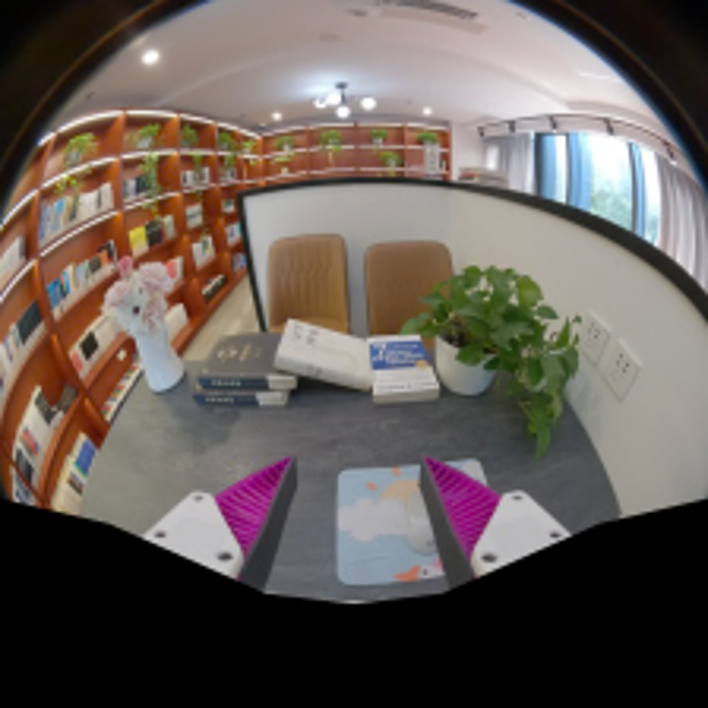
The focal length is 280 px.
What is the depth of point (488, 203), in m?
0.854
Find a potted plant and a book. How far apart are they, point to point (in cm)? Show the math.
Potted plant: pixel (482, 323), depth ≈ 37.6 cm
Book: pixel (305, 349), depth ≈ 58.4 cm
Gap across the image ≈ 29.5 cm
Depth gap = 58.4 − 37.6 = 20.8 cm
Total distance = √(gap across the image² + depth gap²) = √(29.5² + 20.8²) = 36.1 cm
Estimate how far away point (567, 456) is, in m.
0.401
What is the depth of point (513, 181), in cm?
279.0
